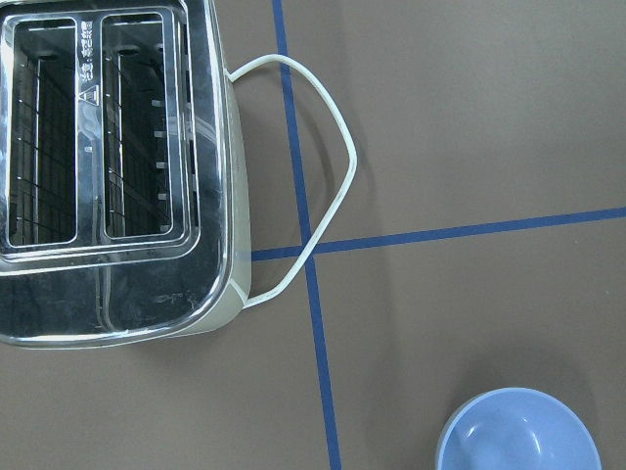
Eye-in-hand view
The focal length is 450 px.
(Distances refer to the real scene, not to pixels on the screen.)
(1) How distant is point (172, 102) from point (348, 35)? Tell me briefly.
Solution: 0.281 metres
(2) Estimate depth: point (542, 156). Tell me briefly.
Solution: The depth is 0.473 metres.
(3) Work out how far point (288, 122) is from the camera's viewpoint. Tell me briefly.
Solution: I'd estimate 0.467 metres.
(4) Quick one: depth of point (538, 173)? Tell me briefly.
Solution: I'd say 0.470 metres.
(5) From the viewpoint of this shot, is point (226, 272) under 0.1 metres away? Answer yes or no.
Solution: no
